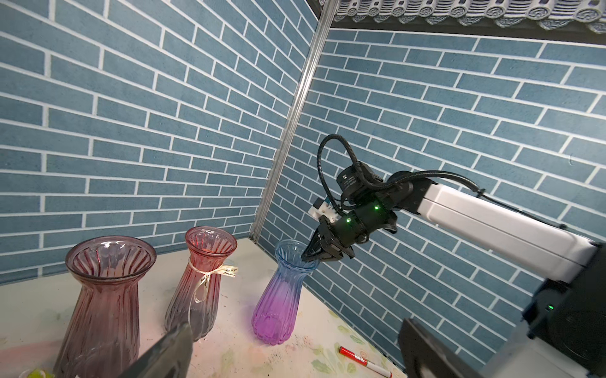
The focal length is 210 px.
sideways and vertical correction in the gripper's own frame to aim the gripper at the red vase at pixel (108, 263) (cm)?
Move the gripper 26.9 centimetres to the left and 11.9 centimetres down.
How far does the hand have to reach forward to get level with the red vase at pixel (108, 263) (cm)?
About 18.4 centimetres, forward only.
